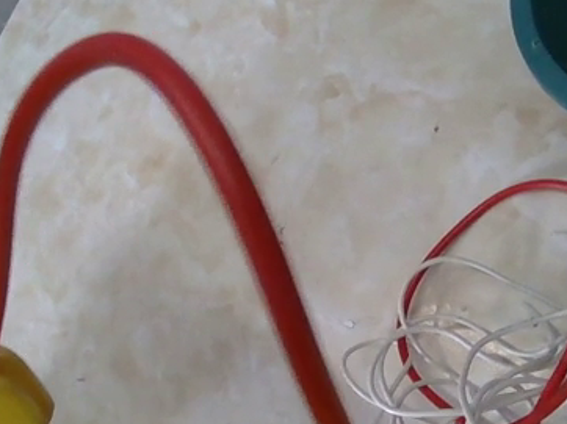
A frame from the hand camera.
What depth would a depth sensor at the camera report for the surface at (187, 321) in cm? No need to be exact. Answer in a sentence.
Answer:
The z-distance from the camera to the surface at (187, 321) is 29 centimetres.
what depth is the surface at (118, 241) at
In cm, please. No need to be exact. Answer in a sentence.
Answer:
Along the camera's viewing axis, the surface at (118, 241) is 34 centimetres out.
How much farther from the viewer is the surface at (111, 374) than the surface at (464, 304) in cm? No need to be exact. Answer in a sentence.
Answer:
The surface at (111, 374) is farther from the camera than the surface at (464, 304) by 10 centimetres.
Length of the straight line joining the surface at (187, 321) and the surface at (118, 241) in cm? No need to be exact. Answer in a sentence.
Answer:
The direct distance between the surface at (187, 321) and the surface at (118, 241) works out to 8 centimetres.
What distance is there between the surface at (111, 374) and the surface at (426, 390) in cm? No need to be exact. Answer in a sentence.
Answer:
Measured point to point, the surface at (111, 374) and the surface at (426, 390) are 17 centimetres apart.
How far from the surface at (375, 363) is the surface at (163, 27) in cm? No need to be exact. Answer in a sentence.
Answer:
Between the surface at (163, 27) and the surface at (375, 363), the distance is 26 centimetres.
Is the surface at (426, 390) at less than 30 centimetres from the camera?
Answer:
yes
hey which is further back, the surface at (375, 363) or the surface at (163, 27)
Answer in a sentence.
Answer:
Given the surface at (375, 363) and the surface at (163, 27), the farther one from the lens is the surface at (163, 27).
